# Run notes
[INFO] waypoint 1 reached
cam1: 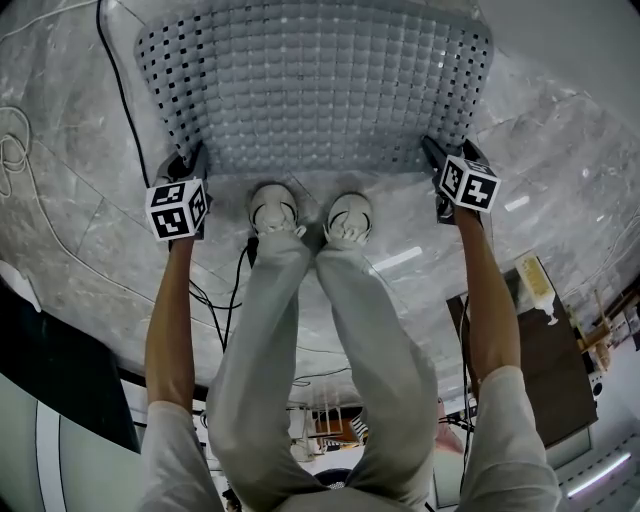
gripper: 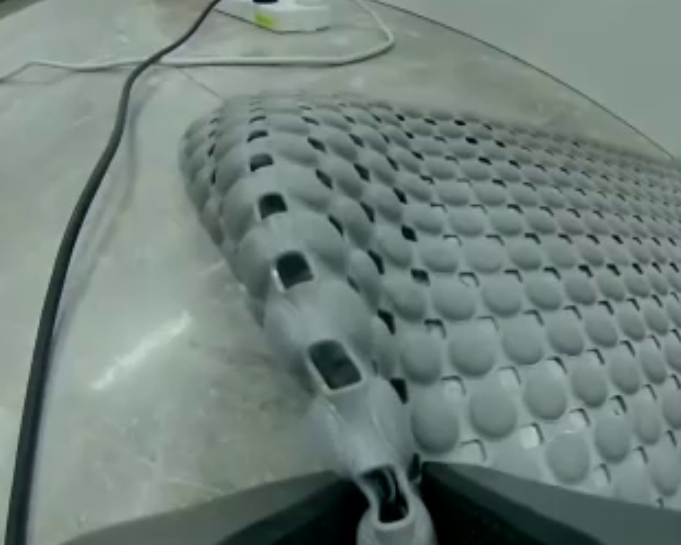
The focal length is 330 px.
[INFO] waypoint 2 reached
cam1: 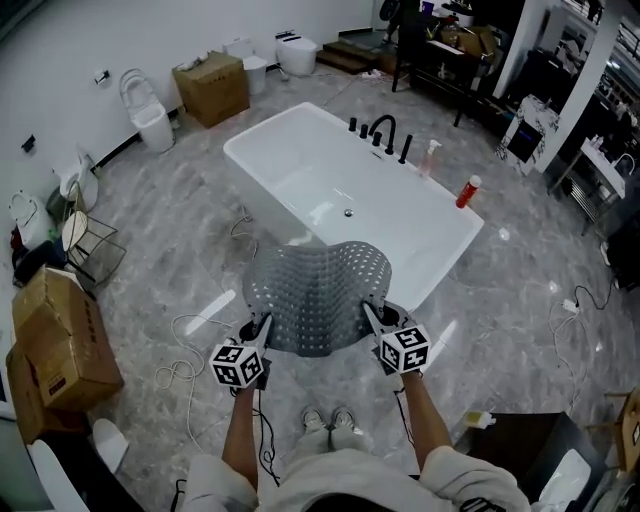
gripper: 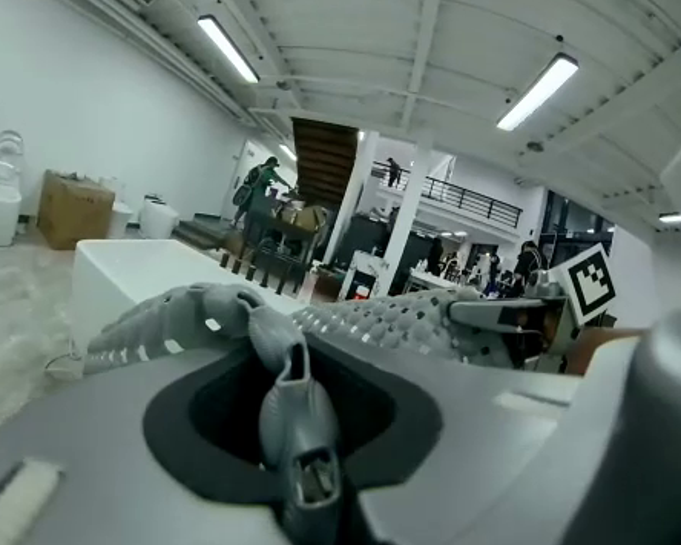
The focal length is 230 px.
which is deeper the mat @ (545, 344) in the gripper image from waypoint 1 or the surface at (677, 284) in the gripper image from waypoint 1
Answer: surface at (677, 284) in the gripper image from waypoint 1
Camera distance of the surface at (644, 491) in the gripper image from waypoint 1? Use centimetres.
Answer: 9.6
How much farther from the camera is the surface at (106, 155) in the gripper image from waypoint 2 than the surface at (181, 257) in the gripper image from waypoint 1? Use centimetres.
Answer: 159.1
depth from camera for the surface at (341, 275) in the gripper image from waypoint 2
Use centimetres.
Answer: 349.4
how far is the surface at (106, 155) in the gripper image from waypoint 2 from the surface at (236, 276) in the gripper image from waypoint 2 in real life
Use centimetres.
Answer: 274.7
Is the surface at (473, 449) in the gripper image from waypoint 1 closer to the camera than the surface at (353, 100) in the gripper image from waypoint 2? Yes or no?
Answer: yes
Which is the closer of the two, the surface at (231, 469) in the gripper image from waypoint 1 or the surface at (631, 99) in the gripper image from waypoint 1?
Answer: surface at (231, 469) in the gripper image from waypoint 1
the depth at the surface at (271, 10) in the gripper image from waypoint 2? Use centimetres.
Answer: 133.2
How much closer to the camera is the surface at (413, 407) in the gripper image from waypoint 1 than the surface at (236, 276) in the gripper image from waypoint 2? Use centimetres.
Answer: 116.7
